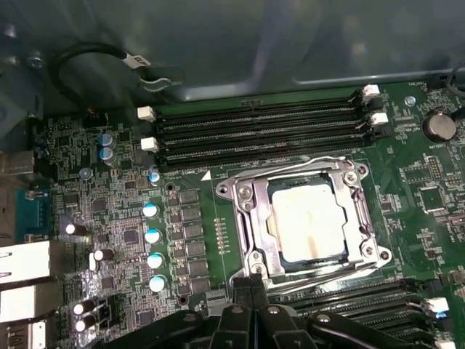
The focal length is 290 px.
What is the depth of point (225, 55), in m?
0.161
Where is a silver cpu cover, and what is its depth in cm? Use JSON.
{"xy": [306, 232], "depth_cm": 17.2}
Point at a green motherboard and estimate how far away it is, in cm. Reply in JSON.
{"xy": [414, 188], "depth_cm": 19.4}
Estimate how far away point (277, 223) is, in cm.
17.2
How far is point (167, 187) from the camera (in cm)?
17.9
